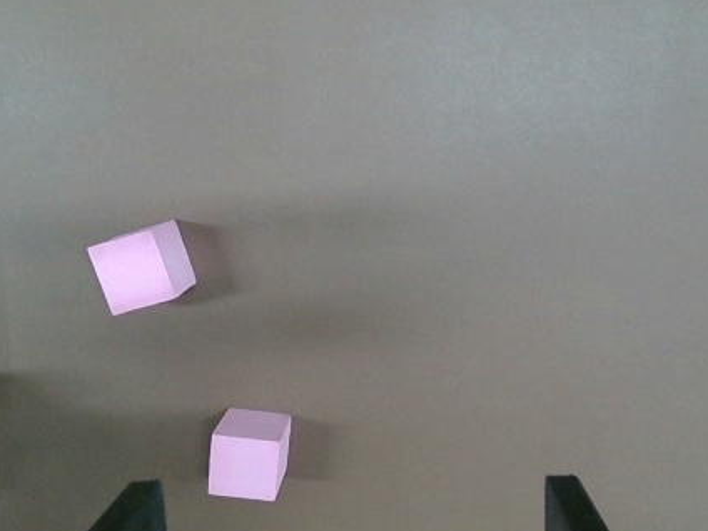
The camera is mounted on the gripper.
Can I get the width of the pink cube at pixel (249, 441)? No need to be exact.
0.07 m.
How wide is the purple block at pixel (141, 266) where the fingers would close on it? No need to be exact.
0.08 m.
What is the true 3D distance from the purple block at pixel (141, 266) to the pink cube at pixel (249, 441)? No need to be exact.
0.18 m.
